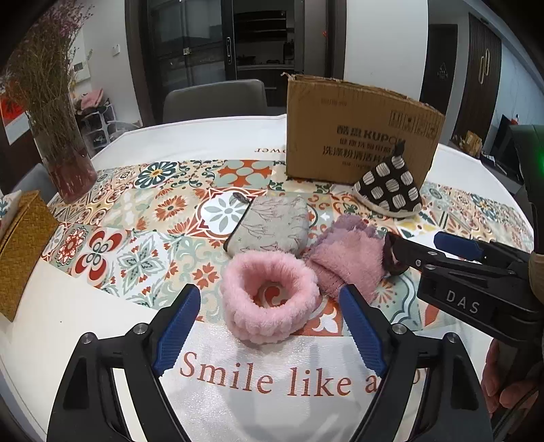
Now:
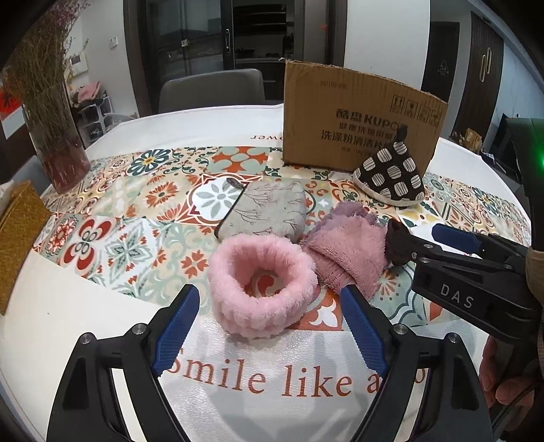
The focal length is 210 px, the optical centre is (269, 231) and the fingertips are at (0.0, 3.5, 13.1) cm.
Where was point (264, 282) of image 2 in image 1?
[271, 293]
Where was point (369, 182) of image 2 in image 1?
[368, 195]
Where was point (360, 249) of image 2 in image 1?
[359, 261]
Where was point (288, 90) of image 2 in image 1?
[291, 108]
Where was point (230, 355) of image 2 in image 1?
[240, 360]
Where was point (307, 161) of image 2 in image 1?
[310, 175]
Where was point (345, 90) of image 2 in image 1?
[346, 108]
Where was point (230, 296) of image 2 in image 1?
[241, 307]
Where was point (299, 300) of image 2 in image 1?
[303, 309]
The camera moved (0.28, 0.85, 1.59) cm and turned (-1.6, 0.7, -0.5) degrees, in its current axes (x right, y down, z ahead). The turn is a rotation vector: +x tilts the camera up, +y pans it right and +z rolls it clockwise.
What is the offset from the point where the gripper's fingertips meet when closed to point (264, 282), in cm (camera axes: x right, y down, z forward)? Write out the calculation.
In image 1: (271, 293)
Lens distortion: small
Without the rotation = (271, 293) rotated by (1.6, -0.7, 0.5) degrees = (268, 287)
Parallax in y = 287 - 282 = 5 px, too small to triangulate
Estimated depth ≈ 17.8 cm
Right of the camera = (x - centre x) × depth / focal length = (264 - 269) × 17.8 / 210 = -0.4 cm
Down from the camera = (y - centre y) × depth / focal length = (282 - 231) × 17.8 / 210 = 4.3 cm
Offset = (right, down, depth) - fingertips = (-0.4, 4.3, 17.8) - (0.0, 3.5, 13.1) = (-0.4, 0.8, 4.7) cm
Between the fingers? no
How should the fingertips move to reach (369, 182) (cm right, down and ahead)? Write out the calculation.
In image 1: (368, 195)
Lens distortion: too large to triangulate
Estimated depth ≈ 24.5 cm
Right of the camera ≈ 13.0 cm
Down from the camera ≈ -6.3 cm
Offset = (right, down, depth) - fingertips = (13.0, -6.3, 24.5) - (0.0, 3.5, 13.1) = (13.0, -9.8, 11.4) cm
Between the fingers? no
